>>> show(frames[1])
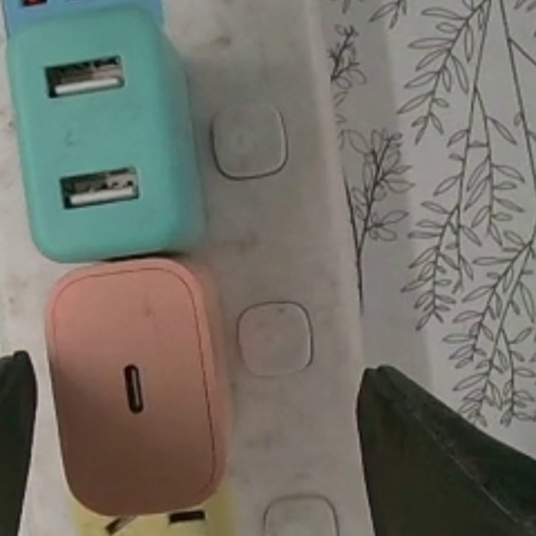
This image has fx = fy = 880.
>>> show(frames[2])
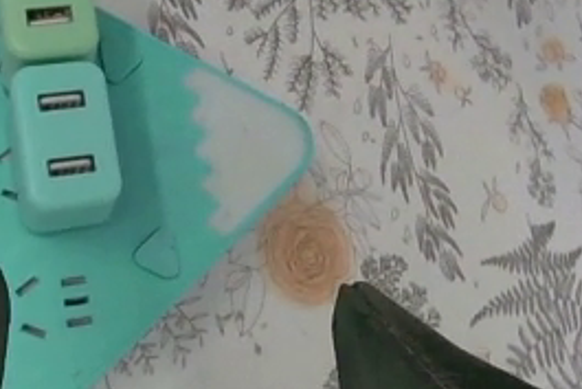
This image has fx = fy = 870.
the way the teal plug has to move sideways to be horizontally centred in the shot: right.
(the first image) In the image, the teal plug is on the left.
